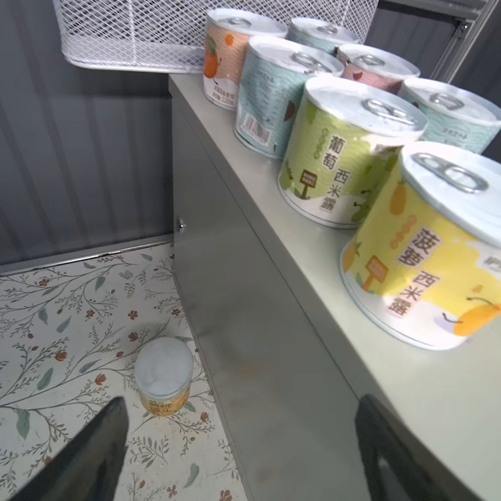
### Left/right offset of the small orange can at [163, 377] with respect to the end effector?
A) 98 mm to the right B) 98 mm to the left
B)

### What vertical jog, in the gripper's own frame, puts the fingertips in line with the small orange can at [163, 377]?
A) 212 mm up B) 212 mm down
B)

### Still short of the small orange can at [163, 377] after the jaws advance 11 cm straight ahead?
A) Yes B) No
A)

